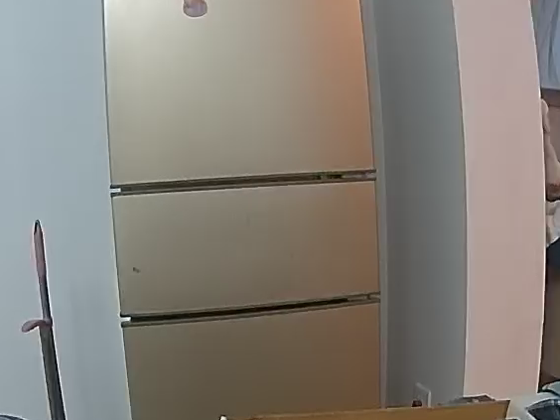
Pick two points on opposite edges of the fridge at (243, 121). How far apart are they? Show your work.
Real span ≈ 51.7 cm
Edges: (109, 128), (369, 116)
Apparent span = √((369 − 109)² + (128 − 116)²) = 260 px
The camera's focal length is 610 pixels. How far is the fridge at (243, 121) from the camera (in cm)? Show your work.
Depth = focal length × real span / apparent span = 610 × 51.7 / 260 = 121.3 cm
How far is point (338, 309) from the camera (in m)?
1.21
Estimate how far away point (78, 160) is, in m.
1.62
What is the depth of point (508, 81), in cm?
131.3
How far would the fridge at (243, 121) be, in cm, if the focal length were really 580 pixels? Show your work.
Depth = focal length × real span / apparent span = 580 × 51.7 / 260 = 115.3 cm
